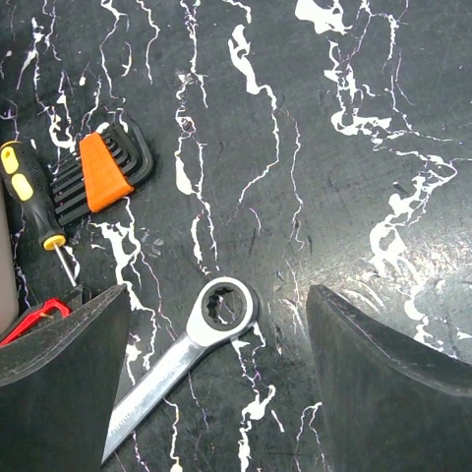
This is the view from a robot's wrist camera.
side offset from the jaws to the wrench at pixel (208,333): Left: 0.2 inches.
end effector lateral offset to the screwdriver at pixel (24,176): Left: 5.1 inches.
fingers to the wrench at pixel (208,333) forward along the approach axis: 1.1 inches.
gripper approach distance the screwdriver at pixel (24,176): 5.3 inches.
